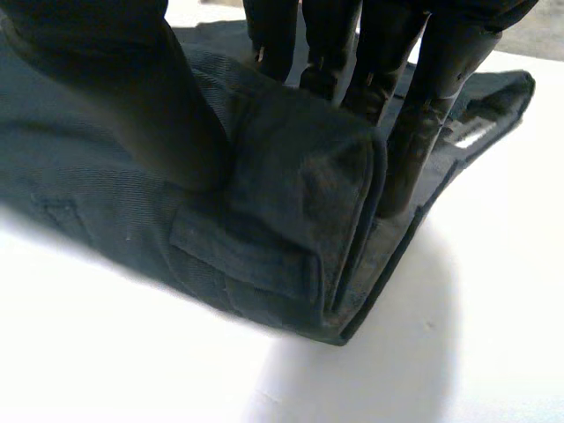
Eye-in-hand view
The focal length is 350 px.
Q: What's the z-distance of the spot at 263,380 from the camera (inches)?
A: 4.8
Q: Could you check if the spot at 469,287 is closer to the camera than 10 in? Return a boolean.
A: True
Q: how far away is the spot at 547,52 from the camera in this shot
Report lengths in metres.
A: 0.560
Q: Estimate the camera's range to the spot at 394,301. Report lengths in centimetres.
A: 14.3
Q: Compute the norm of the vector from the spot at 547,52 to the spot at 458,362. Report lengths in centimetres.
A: 65.1
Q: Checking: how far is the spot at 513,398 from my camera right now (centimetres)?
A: 11.6
